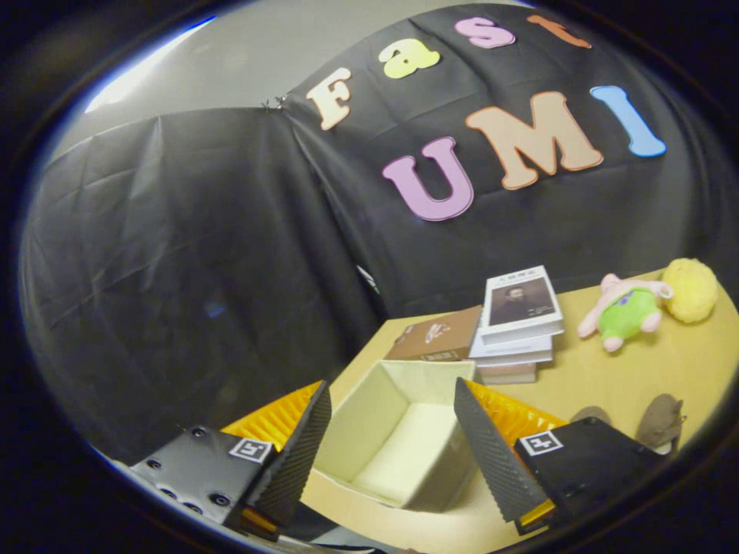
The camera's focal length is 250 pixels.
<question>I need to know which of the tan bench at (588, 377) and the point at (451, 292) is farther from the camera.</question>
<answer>the point at (451, 292)</answer>
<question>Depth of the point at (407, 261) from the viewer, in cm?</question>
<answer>Depth: 105.8 cm.</answer>
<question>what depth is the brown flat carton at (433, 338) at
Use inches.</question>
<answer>Looks like 22.8 in.</answer>
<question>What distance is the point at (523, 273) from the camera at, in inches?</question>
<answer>The point at (523, 273) sits about 22.9 in away.</answer>
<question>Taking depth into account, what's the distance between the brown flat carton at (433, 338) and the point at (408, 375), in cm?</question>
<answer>They're about 20.1 cm apart.</answer>
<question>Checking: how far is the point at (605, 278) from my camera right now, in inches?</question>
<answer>I'd estimate 16.8 in.</answer>
